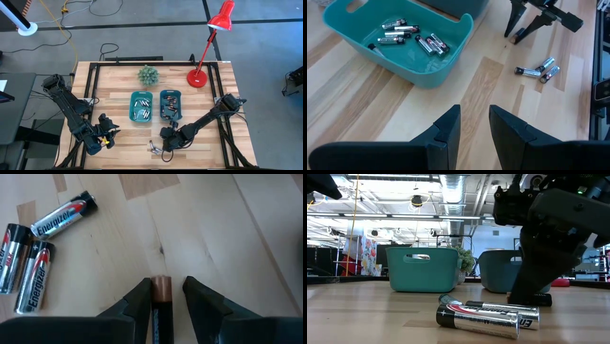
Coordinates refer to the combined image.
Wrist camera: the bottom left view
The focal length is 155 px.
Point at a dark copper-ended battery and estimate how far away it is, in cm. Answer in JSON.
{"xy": [161, 298], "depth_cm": 9.2}
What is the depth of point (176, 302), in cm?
9.4
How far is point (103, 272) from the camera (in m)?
0.099
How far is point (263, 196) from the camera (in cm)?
10.7
